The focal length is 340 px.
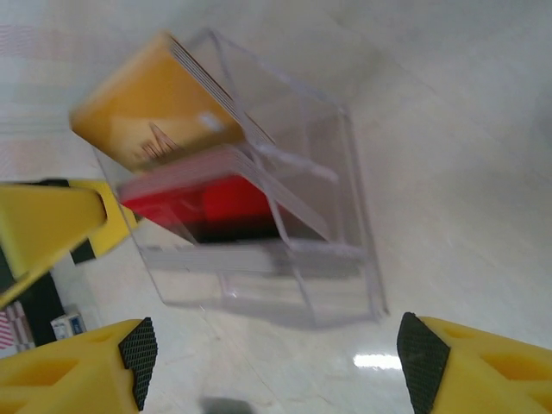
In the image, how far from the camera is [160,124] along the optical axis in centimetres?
12.7

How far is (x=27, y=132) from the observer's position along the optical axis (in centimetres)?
42.5

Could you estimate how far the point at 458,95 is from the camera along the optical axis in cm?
11.4

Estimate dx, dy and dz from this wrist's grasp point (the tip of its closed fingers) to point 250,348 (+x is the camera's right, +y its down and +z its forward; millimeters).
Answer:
(-15, 55, 124)

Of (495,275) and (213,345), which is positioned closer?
(495,275)

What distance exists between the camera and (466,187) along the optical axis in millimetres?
118

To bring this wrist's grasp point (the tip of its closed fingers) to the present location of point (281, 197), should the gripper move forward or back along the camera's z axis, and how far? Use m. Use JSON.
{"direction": "forward", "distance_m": 0.021}

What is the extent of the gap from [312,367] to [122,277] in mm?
216

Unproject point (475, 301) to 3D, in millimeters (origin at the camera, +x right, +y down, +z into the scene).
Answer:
(75, 34, 123)

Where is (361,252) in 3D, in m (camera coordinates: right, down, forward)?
(0.040, 0.019, 0.150)

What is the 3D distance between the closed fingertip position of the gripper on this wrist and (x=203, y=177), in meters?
0.056

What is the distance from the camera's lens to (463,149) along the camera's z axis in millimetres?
116

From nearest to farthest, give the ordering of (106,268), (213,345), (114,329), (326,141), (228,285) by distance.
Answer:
(114,329) < (326,141) < (228,285) < (213,345) < (106,268)

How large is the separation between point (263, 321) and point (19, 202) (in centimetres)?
13.7

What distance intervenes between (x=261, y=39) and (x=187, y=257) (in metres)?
0.108

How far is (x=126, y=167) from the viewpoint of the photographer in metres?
0.166

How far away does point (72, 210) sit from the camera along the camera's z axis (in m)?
0.138

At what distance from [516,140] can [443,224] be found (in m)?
0.036

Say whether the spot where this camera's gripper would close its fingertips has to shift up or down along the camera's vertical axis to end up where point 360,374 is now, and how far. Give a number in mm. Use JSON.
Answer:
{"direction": "down", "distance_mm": 46}

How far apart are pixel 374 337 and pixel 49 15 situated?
379 millimetres

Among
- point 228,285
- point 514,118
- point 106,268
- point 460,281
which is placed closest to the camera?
point 514,118

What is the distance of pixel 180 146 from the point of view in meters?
0.135

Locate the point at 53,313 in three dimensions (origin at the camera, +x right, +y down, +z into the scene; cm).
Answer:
(-30.6, 14.8, 47.1)

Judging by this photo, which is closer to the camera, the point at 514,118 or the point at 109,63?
the point at 514,118

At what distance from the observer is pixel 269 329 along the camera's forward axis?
0.200m

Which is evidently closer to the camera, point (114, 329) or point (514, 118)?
point (114, 329)
